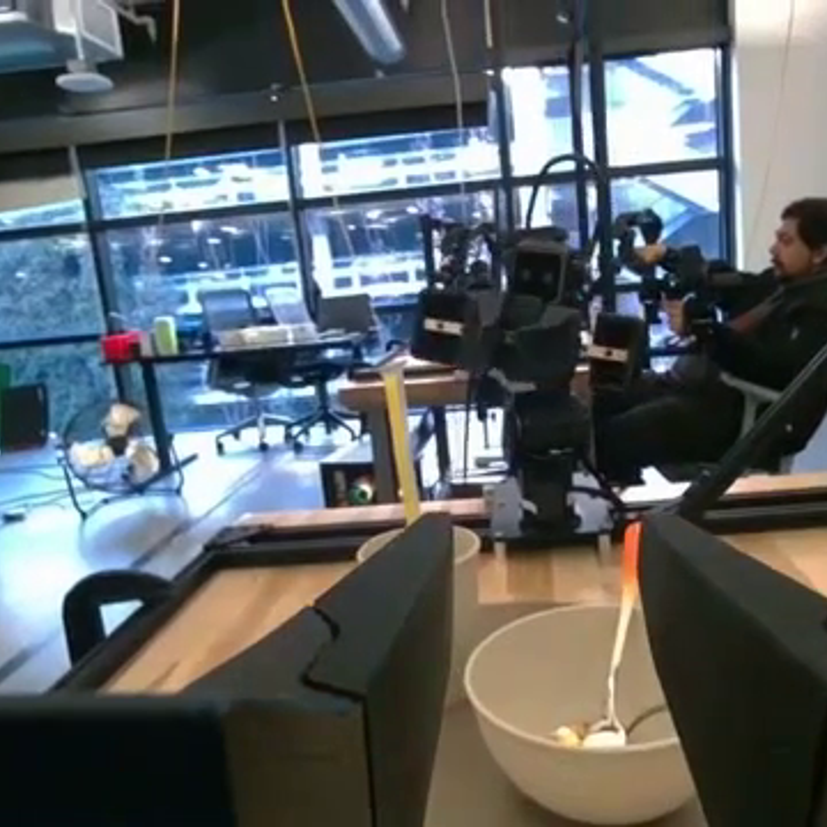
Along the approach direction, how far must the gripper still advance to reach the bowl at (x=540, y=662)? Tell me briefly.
The approach depth from the fingertips to the bowl at (x=540, y=662) is about 11.5 in.
